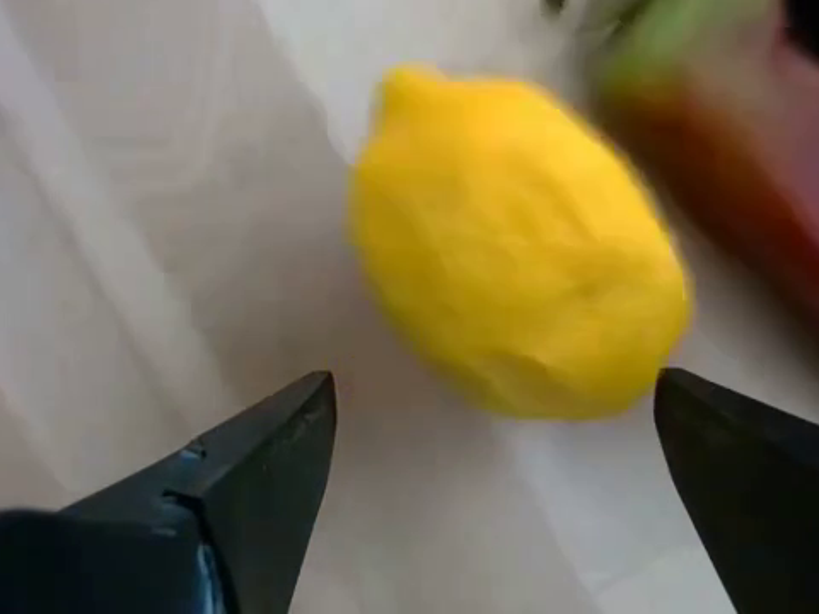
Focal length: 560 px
Input: Suppose the red pepper at [811, 203] is slid to the left in the camera's view while the gripper stays still. Relative to the gripper, is the red pepper at [811, 203] moving toward it or away from it?
Output: Toward it.
Input: If the wrist camera were aimed at the yellow lemon at [514, 244], which way should it pan to aim at the red pepper at [811, 203], right or left?
Output: Right.
